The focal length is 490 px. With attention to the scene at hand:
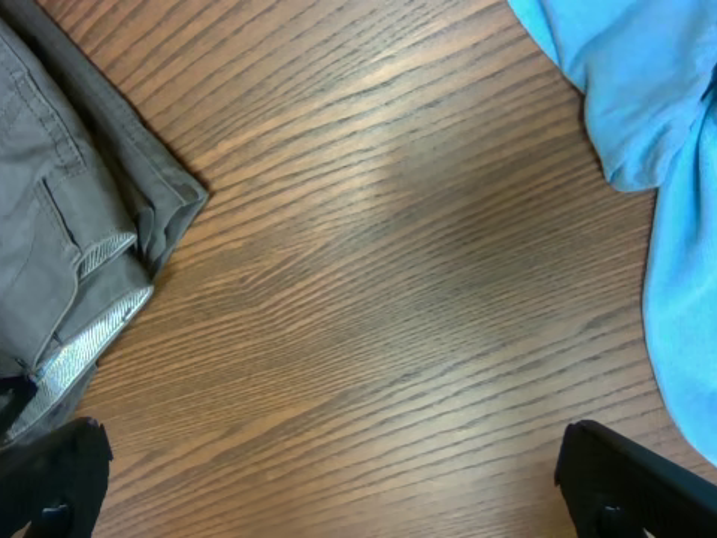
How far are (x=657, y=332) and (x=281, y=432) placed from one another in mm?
226

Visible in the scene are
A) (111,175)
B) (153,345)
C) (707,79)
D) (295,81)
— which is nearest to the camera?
(707,79)

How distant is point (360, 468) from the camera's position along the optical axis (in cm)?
31.7

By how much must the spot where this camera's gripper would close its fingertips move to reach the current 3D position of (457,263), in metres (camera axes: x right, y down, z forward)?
(0.058, -0.037, 0.166)

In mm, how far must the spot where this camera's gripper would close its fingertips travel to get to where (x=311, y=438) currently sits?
235

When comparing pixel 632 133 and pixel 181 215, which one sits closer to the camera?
pixel 632 133

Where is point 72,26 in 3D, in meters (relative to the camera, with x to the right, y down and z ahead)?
(-0.157, -0.133, 0.255)

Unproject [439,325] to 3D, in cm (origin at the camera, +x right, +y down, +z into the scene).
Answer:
(4.5, 3.1, 27.4)

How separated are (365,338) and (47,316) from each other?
213 mm

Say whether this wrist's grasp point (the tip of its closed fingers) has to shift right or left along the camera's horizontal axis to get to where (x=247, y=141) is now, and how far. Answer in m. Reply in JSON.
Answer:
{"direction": "left", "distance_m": 0.055}

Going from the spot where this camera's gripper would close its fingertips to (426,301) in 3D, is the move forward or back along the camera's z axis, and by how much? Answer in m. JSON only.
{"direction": "forward", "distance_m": 0.176}

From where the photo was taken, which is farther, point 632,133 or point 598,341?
point 598,341

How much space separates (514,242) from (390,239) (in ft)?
0.21

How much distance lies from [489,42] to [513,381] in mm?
178

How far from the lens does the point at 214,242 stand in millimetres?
282

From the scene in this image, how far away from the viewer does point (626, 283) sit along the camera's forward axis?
24.9 centimetres

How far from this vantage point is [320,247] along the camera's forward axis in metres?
0.27

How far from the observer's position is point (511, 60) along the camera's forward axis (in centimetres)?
22.5

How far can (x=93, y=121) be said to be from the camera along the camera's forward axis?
270mm

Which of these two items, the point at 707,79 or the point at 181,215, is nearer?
the point at 707,79

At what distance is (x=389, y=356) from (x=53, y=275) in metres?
0.22

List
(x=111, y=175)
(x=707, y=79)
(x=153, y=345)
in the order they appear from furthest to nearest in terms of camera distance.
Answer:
(x=153, y=345) → (x=111, y=175) → (x=707, y=79)

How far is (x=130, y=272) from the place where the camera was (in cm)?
28.4

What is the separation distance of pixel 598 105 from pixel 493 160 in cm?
5.0

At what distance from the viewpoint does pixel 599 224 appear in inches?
9.53

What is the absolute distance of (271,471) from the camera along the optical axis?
1.087 ft

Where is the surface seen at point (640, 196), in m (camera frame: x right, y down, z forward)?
(0.133, -0.034, 0.235)
